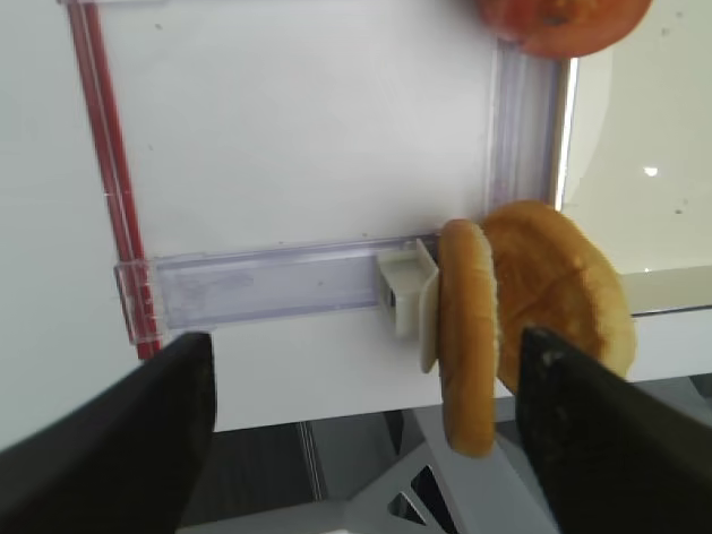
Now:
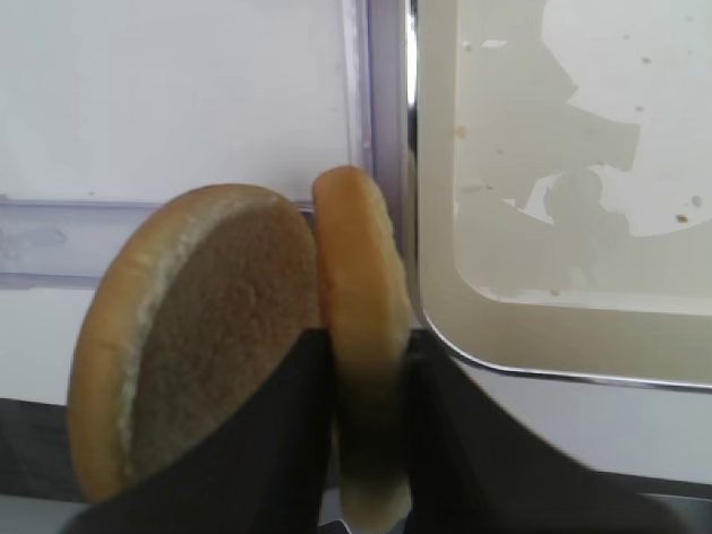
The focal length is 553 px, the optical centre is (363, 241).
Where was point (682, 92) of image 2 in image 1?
[675, 139]
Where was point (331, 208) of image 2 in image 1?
[553, 225]
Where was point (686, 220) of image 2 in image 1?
[677, 211]
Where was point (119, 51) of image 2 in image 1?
[325, 135]
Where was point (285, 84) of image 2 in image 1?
[445, 150]
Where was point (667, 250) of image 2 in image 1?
[667, 230]
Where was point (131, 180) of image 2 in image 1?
[319, 228]
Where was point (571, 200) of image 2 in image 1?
[617, 207]
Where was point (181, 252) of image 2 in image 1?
[491, 261]
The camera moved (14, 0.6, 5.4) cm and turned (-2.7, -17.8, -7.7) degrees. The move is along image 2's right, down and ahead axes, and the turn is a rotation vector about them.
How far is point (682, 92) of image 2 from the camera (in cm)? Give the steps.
In image 1: (675, 139)
Lens distortion: small
With the camera's turn undone = (675, 139) rotated by (2.7, 17.8, 7.7) degrees = (984, 148)
Shift in x = 984 - 682 = 302 px
Pixels from centre = 984 - 363 = 621 px
Depth = (focal length × move right - pixels from centre × move ahead) / shift = (553 × 14 - 621 × 5.4) / 302 = (7742 - 3353.4) / 302 = 4388.6 / 302 = 14.5 cm
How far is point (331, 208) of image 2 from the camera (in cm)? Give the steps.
In image 1: (553, 225)
Lens distortion: small
With the camera's turn undone = (553, 225) rotated by (2.7, 17.8, 7.7) degrees = (779, 237)
Shift in x = 779 - 331 = 448 px
Pixels from centre = 779 - 363 = 416 px
Depth = (focal length × move right - pixels from centre × move ahead) / shift = (553 × 14 - 416 × 5.4) / 448 = (7742 - 2246.4) / 448 = 5495.6 / 448 = 12.3 cm
